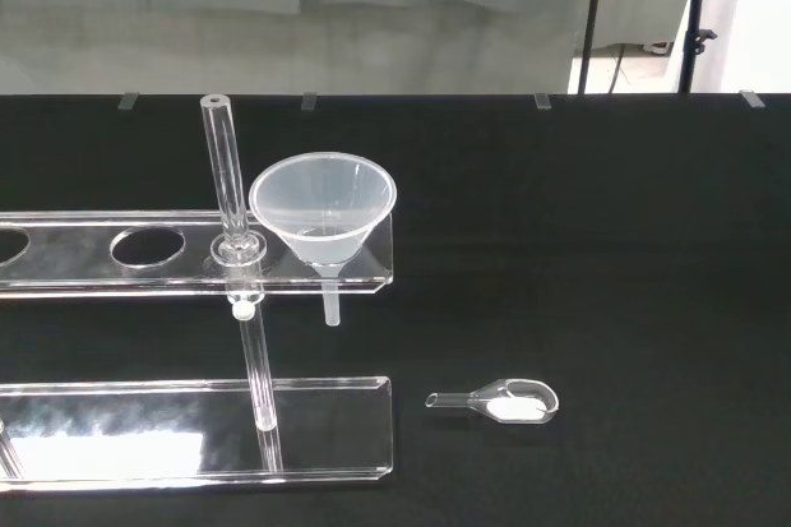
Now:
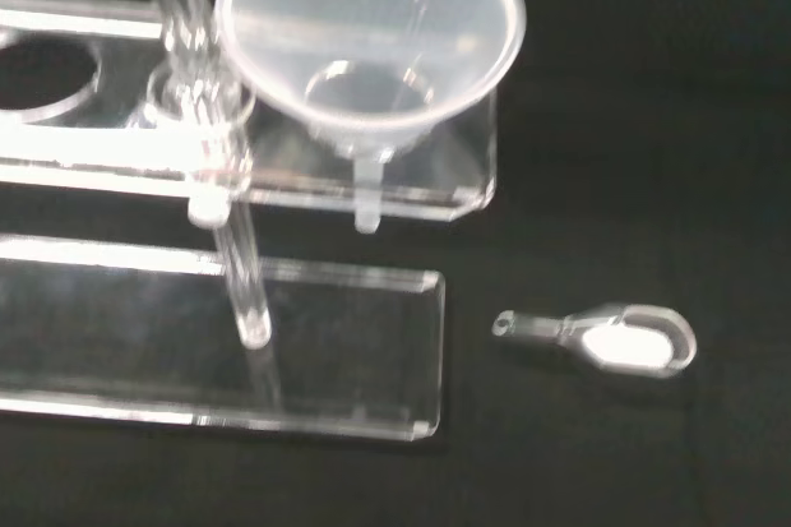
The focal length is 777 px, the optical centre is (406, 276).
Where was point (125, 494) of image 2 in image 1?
out of view
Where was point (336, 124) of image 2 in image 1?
[308, 240]
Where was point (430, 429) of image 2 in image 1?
[387, 470]
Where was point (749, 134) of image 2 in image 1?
[591, 277]
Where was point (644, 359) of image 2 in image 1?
[529, 415]
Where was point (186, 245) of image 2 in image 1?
[215, 376]
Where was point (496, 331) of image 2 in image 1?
[428, 404]
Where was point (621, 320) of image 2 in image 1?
[507, 389]
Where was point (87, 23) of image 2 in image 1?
[176, 221]
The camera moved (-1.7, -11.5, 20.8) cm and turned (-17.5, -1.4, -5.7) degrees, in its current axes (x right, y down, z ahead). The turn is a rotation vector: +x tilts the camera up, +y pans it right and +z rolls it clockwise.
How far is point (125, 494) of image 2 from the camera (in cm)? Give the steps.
In image 1: out of view, so can't triangulate
Estimated depth ≈ 37.0 cm
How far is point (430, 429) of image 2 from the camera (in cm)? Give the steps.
In image 1: (387, 470)
Lens distortion: small
With the camera's turn undone = (387, 470) rotated by (17.5, 1.4, 5.7) degrees = (399, 227)
Parallax in y = 227 - 429 = -202 px
Pixels from centre = 227 - 276 = -49 px
Depth = (focal length * move down - pixels from centre * move ahead) / parallax = (777 * (-11.5) - (-49) * 20.8) / (-202) = (-8935.5 - (-1019.2)) / (-202) = -7916.3 / (-202) = 39.2 cm
